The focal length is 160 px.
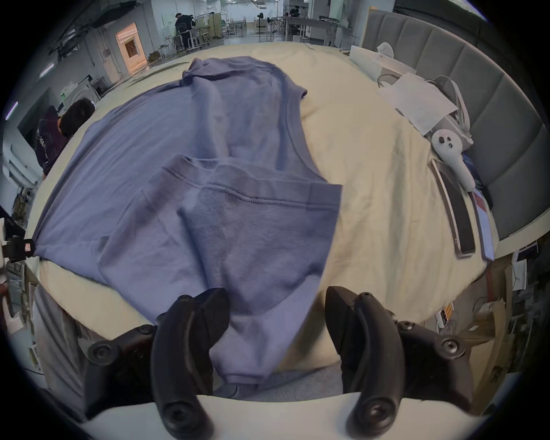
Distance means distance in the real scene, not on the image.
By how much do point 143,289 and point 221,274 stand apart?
93 millimetres

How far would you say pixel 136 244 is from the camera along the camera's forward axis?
0.131 m

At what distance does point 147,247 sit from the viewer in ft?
0.434

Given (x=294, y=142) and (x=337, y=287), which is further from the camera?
(x=294, y=142)

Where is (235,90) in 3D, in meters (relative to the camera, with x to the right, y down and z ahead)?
(-0.070, -0.230, 0.225)

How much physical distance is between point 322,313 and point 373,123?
0.881ft

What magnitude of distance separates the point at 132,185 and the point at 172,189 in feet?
0.213

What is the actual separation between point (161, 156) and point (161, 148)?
0.055 feet

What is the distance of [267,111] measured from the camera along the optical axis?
0.195 metres

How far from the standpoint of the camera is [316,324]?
11.0 cm

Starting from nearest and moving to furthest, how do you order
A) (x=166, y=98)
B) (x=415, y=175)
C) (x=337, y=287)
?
(x=337, y=287) < (x=415, y=175) < (x=166, y=98)

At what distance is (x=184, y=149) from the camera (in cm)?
16.7

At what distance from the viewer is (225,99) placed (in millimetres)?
211

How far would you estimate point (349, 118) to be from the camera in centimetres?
19.7

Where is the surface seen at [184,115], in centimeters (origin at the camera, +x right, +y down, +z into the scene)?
(-14.3, -16.6, 19.7)

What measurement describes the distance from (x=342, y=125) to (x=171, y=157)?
0.744 feet

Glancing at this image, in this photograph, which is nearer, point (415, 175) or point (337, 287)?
point (337, 287)

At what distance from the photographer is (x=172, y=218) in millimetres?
145

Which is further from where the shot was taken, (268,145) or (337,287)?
(268,145)

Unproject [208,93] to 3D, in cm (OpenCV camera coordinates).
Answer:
(-12.1, -23.3, 22.4)

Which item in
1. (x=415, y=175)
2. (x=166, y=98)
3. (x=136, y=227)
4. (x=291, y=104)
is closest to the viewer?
(x=136, y=227)

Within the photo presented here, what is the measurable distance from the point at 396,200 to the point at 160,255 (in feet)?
0.813

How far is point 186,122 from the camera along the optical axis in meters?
0.189
